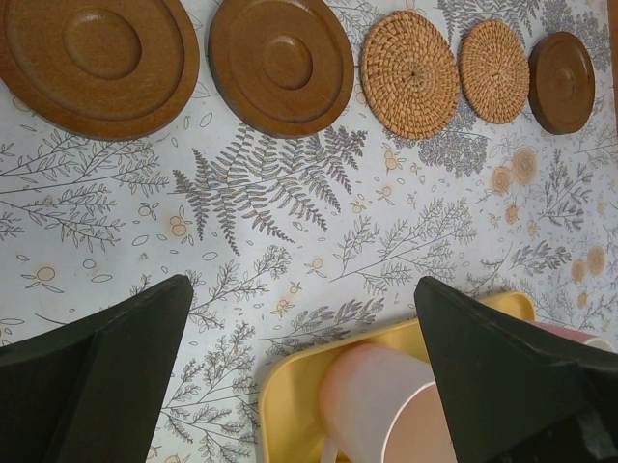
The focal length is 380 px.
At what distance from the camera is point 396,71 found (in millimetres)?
312

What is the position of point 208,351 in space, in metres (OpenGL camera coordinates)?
(-0.071, -0.079, -0.258)

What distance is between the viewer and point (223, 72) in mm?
244

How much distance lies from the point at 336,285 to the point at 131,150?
175 mm

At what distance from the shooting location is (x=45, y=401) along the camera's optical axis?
0.223 feet

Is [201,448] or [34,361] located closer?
[34,361]

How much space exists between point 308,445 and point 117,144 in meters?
0.257

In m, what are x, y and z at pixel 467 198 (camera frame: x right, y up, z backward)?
(0.151, 0.037, -0.362)

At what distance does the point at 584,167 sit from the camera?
0.448 m

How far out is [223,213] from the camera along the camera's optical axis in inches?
10.19

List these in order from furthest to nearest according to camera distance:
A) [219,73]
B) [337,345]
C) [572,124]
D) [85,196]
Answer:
[572,124]
[337,345]
[219,73]
[85,196]

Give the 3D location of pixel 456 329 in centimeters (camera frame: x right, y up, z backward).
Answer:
(4.3, -2.7, -11.1)

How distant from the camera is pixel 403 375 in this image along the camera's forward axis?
9.56 inches

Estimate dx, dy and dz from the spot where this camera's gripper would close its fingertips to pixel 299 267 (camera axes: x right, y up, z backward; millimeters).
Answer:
(-5, -5, -137)

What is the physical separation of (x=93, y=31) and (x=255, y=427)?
280 mm

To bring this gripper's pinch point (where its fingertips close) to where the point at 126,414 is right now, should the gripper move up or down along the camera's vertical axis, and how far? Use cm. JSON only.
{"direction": "down", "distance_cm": 2.9}

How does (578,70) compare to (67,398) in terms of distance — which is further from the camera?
(578,70)

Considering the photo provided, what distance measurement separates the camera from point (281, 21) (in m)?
0.262

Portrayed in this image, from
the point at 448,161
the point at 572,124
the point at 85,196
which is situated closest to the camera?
the point at 85,196

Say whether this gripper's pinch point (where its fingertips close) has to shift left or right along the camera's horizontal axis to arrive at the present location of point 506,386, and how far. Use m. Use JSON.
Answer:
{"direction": "right", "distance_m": 0.047}

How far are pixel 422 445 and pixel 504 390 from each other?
0.740 ft

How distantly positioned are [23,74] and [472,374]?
250 mm

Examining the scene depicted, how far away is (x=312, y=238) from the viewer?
0.289 metres

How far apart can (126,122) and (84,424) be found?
0.611 feet

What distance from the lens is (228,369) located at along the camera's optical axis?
26.5cm

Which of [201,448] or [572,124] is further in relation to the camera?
[572,124]

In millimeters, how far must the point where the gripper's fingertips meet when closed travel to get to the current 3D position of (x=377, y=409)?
126
